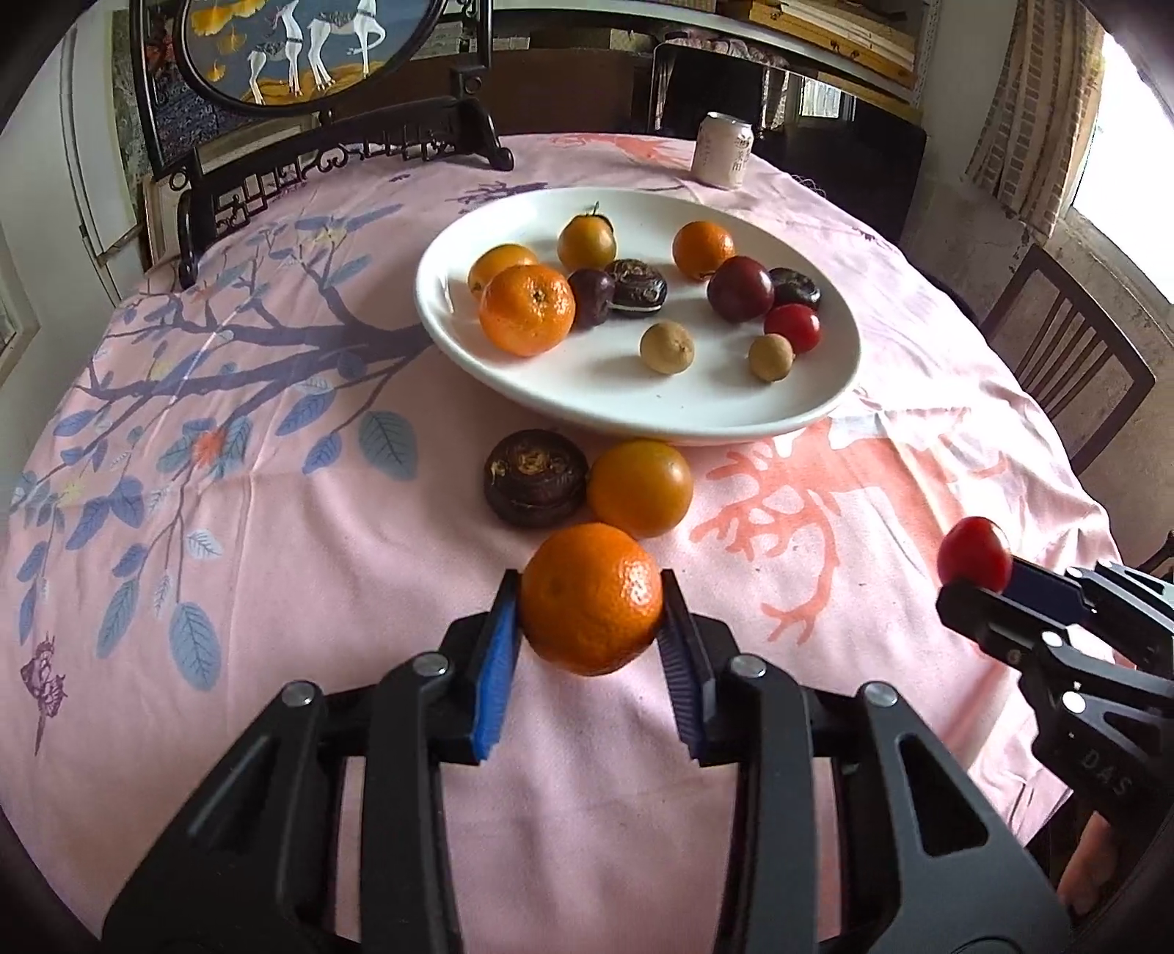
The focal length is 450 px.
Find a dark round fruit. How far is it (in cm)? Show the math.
Pixel: (536, 475)
Endpoints: (483, 473), (585, 484)
Size in pixels = √((585 - 483)² + (484 - 473)²) = 103 px
True size ≈ 3.8 cm
Distance = focal length × true size / size in pixels = 450 × 3.8 / 103 = 16.6 cm
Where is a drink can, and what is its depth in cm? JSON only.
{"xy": [723, 137], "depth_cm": 39.0}
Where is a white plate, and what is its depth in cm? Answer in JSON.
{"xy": [593, 382], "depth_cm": 20.8}
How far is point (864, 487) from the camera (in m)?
0.192
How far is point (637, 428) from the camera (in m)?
0.157
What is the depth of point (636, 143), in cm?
54.3
